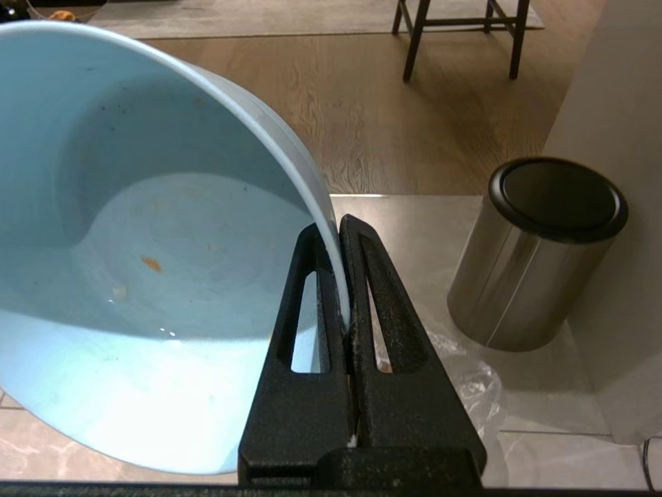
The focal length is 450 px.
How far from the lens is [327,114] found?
59.49 inches

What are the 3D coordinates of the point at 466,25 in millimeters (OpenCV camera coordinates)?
(589, -971, 1986)

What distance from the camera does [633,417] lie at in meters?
0.735

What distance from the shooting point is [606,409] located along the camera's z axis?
0.801 m

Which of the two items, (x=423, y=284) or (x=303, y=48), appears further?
(x=303, y=48)

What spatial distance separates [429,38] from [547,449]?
1.682m

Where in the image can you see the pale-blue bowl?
(86,255)

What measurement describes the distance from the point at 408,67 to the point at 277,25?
0.742m

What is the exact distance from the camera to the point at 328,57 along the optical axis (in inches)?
71.01

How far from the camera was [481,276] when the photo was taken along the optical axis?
82.1cm

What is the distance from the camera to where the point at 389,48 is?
1.858 m

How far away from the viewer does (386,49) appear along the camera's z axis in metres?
1.848

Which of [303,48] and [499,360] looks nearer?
[499,360]

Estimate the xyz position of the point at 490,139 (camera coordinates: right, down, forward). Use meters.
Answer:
(0.490, -0.336, 1.409)

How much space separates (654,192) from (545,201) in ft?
0.482

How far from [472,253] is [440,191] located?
0.439m

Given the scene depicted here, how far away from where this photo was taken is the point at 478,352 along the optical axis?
2.878 feet

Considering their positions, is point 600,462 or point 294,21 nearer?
point 600,462
